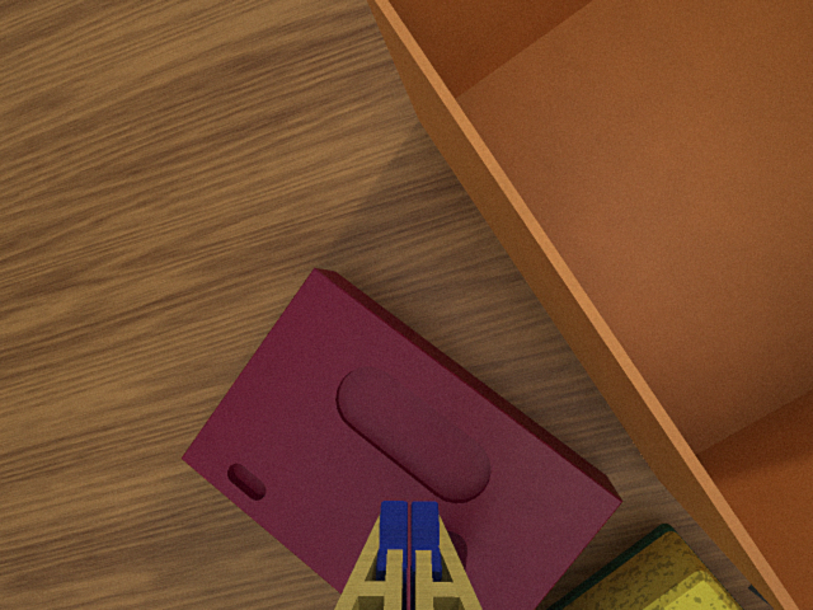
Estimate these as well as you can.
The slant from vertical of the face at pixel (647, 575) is 0°.
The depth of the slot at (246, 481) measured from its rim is 5 millimeters.
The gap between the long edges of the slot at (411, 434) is 24 millimeters.
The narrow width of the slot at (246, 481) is 8 millimeters.
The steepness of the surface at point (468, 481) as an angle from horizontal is 0°.
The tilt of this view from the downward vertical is 9°.
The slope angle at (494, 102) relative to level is 0°.
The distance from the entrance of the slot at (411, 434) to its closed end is 4 millimeters.
